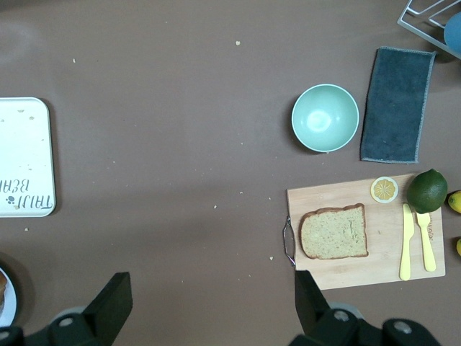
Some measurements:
**Question:** I want a half-size crop that includes the cutting board at (x=377, y=268). Which half do I discard, left or right?
a. left b. right
**Answer:** a

**Question:** If you push the green bowl at (x=325, y=111) toward the centre of the photo, on which side of it are you, right or left?
a. left b. right
**Answer:** b

**Question:** Turning the camera which way, right or left, would fail to move the green bowl at (x=325, y=111) toward the centre of the frame?
a. left b. right
**Answer:** a

